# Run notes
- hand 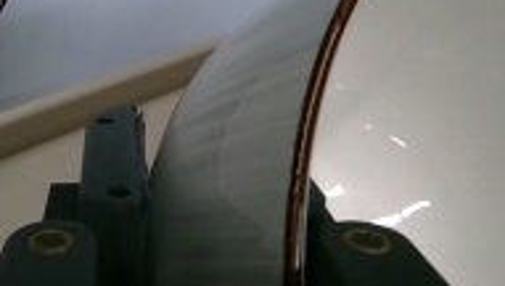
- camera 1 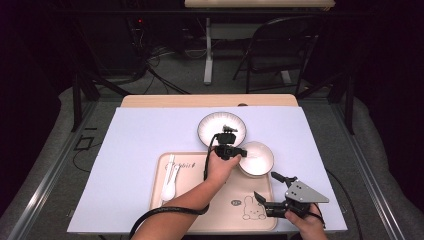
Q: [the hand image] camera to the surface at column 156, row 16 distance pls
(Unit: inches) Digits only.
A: 6.2
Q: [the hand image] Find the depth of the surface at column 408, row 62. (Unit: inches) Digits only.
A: 5.8
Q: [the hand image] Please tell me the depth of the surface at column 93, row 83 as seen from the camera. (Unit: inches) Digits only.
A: 4.9
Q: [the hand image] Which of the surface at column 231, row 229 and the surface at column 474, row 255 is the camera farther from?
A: surface at column 474, row 255
